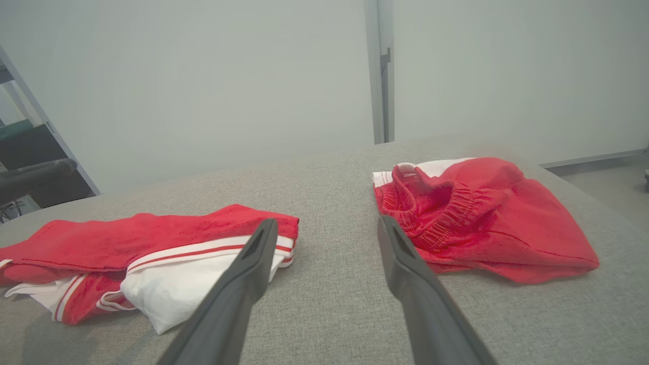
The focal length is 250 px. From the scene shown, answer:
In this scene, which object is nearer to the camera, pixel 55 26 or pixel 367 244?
pixel 367 244

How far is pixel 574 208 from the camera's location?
25.5cm

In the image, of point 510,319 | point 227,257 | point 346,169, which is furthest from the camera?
point 346,169

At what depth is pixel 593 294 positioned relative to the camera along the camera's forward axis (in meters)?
0.180

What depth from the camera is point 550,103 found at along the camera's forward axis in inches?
29.39

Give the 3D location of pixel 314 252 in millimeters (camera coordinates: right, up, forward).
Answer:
(-10, -49, 254)

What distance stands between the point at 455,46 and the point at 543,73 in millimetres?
292

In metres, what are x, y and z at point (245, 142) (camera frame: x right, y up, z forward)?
(-0.249, 0.194, 0.785)

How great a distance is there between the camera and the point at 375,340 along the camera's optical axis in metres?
0.181

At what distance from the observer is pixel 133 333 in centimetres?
21.3

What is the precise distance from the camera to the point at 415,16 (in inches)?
24.42

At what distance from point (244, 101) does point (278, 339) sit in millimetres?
691

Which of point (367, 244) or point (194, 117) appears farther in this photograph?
point (194, 117)

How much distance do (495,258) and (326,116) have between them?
0.651 meters

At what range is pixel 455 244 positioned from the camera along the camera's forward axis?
20.4cm

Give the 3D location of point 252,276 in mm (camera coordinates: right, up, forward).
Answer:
(-23, -23, 81)

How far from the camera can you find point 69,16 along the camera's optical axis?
0.585 m

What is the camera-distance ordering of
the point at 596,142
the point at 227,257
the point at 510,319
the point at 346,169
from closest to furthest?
the point at 510,319 → the point at 227,257 → the point at 346,169 → the point at 596,142

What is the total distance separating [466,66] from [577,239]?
67.6 cm

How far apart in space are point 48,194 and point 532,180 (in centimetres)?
201.0

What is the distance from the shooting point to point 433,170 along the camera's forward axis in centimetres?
28.9

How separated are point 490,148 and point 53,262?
0.600 meters
